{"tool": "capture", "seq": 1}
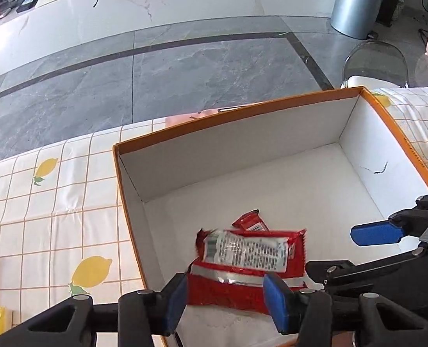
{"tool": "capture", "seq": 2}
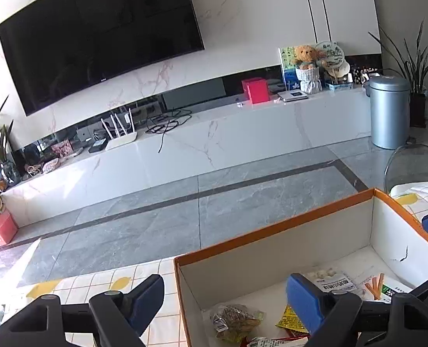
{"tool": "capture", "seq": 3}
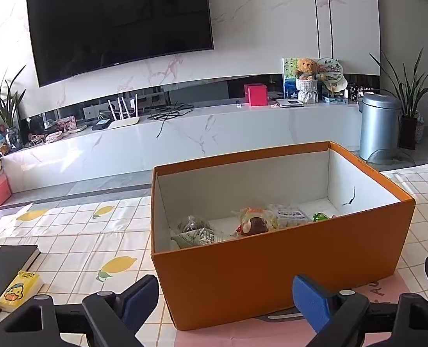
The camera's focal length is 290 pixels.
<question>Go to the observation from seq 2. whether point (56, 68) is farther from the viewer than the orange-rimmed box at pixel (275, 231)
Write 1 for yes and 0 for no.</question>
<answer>1</answer>
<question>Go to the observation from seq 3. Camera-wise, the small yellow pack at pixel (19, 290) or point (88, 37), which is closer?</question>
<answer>the small yellow pack at pixel (19, 290)</answer>
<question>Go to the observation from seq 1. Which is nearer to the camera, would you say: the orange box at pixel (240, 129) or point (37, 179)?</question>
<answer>the orange box at pixel (240, 129)</answer>
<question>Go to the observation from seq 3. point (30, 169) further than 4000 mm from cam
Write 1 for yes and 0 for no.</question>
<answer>0</answer>
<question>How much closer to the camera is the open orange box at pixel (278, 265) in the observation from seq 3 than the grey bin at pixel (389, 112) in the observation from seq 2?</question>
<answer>1097 mm</answer>
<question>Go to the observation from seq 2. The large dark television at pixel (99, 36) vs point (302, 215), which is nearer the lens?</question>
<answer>point (302, 215)</answer>
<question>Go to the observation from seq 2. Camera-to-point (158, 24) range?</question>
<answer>1451 mm</answer>
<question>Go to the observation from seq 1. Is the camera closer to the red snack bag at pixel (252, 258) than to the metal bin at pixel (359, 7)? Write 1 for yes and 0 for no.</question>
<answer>1</answer>
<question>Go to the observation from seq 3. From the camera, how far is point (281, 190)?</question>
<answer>482 mm</answer>
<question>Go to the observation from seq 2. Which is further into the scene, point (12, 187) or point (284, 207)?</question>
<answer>point (12, 187)</answer>
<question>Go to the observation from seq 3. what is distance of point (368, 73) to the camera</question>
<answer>1800 mm</answer>
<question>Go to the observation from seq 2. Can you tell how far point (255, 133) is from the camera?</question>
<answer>1627 mm</answer>
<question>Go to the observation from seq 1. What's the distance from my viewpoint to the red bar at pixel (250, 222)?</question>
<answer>325 mm</answer>
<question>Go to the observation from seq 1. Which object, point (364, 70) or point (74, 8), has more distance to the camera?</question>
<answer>point (74, 8)</answer>
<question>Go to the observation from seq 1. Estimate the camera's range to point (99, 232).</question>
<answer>337 mm</answer>
